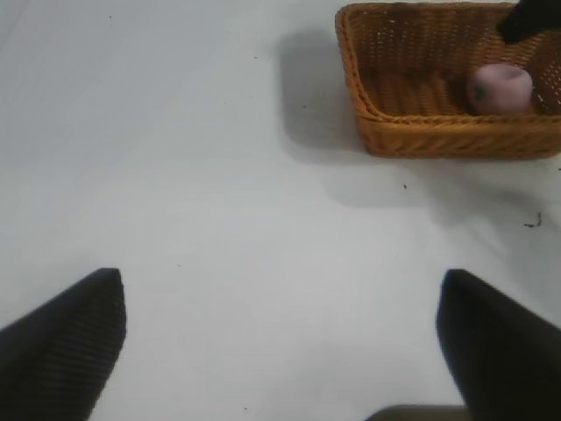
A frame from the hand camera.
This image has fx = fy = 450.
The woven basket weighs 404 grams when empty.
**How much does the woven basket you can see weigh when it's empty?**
The woven basket weighs 404 grams when empty.

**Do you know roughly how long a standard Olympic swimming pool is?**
50 metres

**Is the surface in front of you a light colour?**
Yes, the surface is white or pale grey.

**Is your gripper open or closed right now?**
It's wide open.

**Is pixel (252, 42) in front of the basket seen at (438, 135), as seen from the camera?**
nope

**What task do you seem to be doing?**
It looks like I'm moving items into or out of a basket on the table.

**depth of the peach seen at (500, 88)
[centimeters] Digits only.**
43.8

